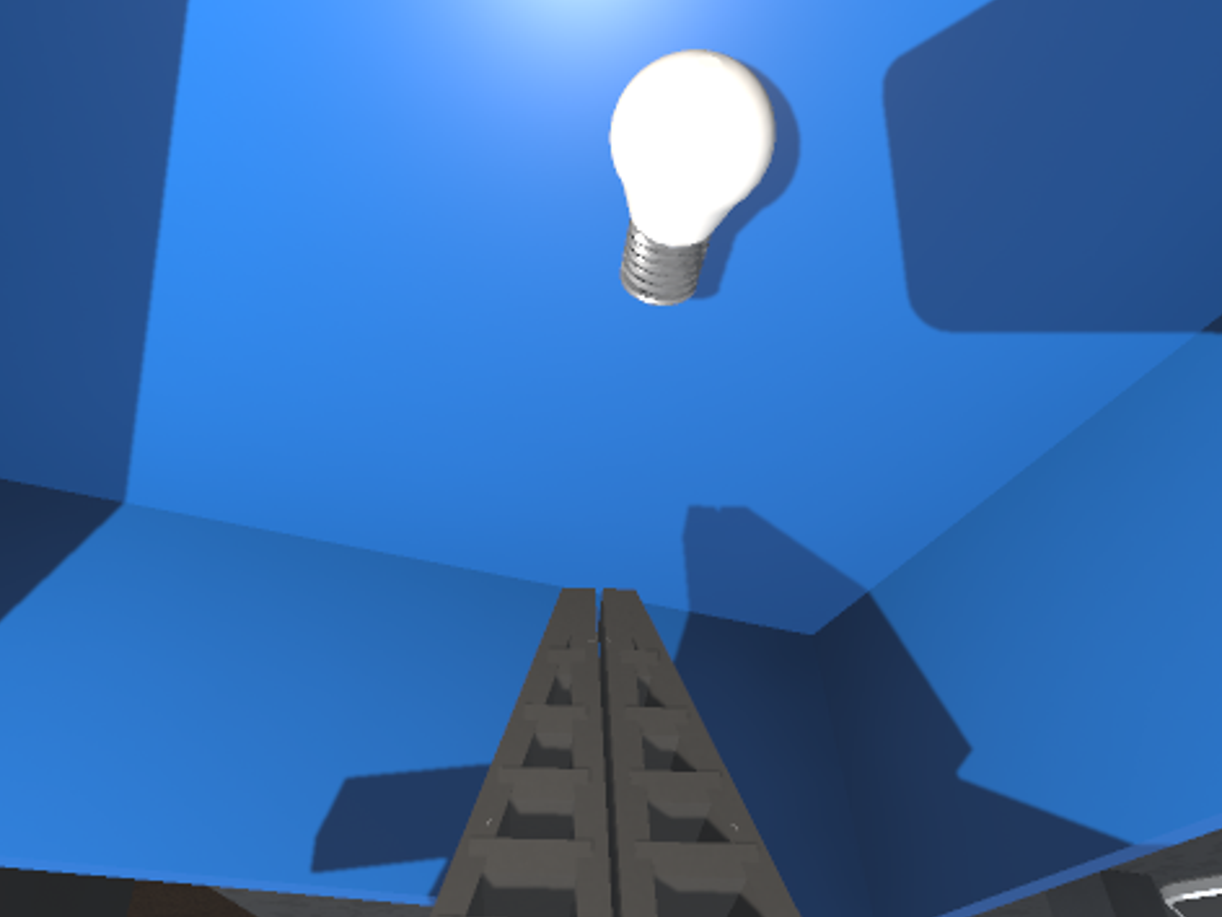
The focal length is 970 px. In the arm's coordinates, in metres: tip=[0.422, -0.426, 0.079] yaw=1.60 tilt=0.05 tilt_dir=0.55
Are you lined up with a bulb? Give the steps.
Bulb: pixel (684, 164)
Going straight down, the gripper lands at: (579, 324)
Error right in the picture ≈ 0.009 m
Error up in the picture ≈ 0.048 m
Picture right, in the arm's axes = (cos(yaw), sin(yaw)) = (cos(1.60), sin(1.60)) = (-0.029, 1.000)
Picture up, in the arm's axes = (-sin(yaw), cos(yaw)) = (-1.000, -0.029)
Move = error right · picture right + error up · picture up = 0.009 · (-0.029, 1.000) + 0.048 · (-1.000, -0.029) = (-0.048, 0.008) m
Target = tip + move = (0.422, -0.426) + (-0.048, 0.008) = (0.374, -0.418) m
Distance to move = √((-0.048)² + 0.008²) = 0.049 m
Lined up (within 0.02 m)? 0.049 ≥ 0.02, so no
